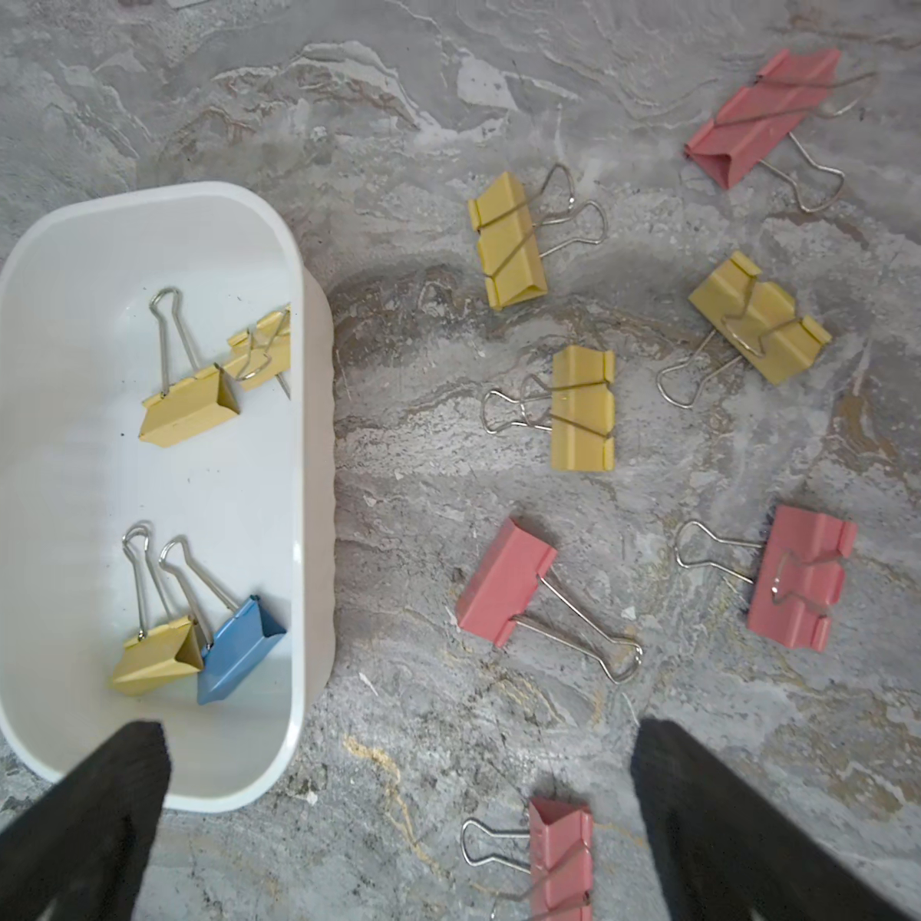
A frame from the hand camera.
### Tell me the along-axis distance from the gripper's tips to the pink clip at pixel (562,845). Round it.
7 cm

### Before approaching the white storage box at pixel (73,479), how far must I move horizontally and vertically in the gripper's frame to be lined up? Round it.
Left by 18 cm; down by 5 cm

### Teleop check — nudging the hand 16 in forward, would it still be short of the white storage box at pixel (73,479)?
No

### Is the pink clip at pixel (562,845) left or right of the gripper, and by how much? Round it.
Right by 7 cm

